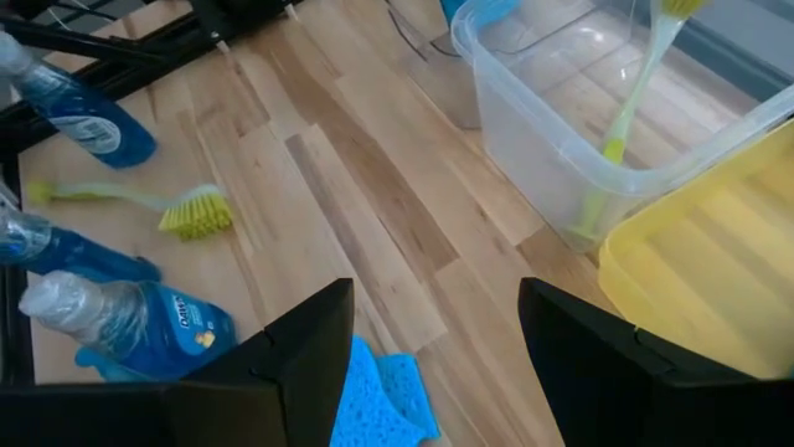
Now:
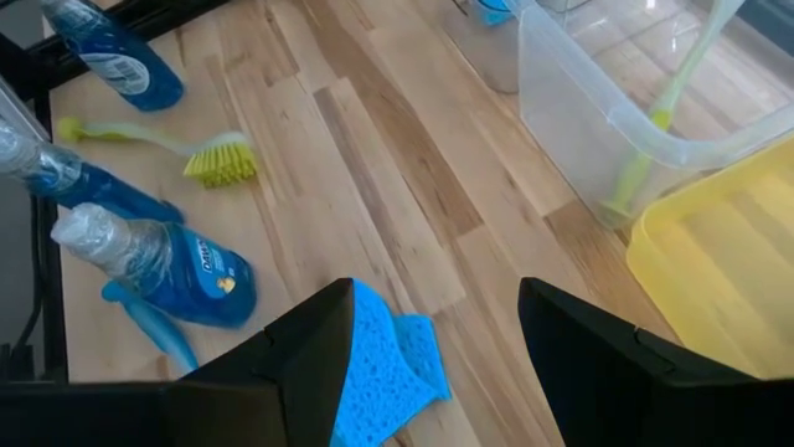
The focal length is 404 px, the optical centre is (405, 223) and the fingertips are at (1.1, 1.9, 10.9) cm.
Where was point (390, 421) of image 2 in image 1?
out of view
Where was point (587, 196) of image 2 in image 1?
[555, 223]
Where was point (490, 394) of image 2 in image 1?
[479, 428]
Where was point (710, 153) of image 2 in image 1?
[658, 180]
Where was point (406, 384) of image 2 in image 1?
[393, 426]
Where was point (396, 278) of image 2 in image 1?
[377, 318]
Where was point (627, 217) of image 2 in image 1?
[594, 240]
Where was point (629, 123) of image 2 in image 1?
[581, 157]
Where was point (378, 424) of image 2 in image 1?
out of view
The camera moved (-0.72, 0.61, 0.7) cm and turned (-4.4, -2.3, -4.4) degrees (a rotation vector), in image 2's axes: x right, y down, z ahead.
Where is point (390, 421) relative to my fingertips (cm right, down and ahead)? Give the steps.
Match in image 1: out of view, so can't triangulate
Depth: about 26.2 cm
Right of the camera = (x - centre x) * depth / focal length = (390 - 405) * 26.2 / 404 = -1.0 cm
Down from the camera = (y - centre y) * depth / focal length = (421 - 223) * 26.2 / 404 = 12.8 cm
From the fingertips = (right, down, depth) - fingertips = (-1.0, 12.8, 26.2) - (1.1, 1.9, 10.9) = (-2.1, 10.9, 15.3) cm
Would the fingertips close on that exact spot? no
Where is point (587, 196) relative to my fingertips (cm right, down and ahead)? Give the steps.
Match in image 1: (555, 223)
Lens distortion: small
With the camera's turn undone = (555, 223) rotated by (4.4, 2.3, 4.4) degrees = (575, 204)
Shift in x = 575 - 587 = -12 px
Pixels from centre = 575 - 405 = 170 px
Depth = (focal length * move right - pixels from centre * move ahead) / shift = (404 * (-0.72) - 170 * 0.7) / (-12) = (-290.88 - 119) / (-12) = -409.88 / (-12) = 34.2 cm
Right of the camera = (x - centre x) * depth / focal length = (587 - 405) * 34.2 / 404 = 15.4 cm
Down from the camera = (y - centre y) * depth / focal length = (196 - 223) * 34.2 / 404 = -2.3 cm
From the fingertips = (right, down, depth) - fingertips = (15.4, -2.3, 34.2) - (1.1, 1.9, 10.9) = (14.3, -4.2, 23.3) cm
Would the fingertips close on that exact spot? no
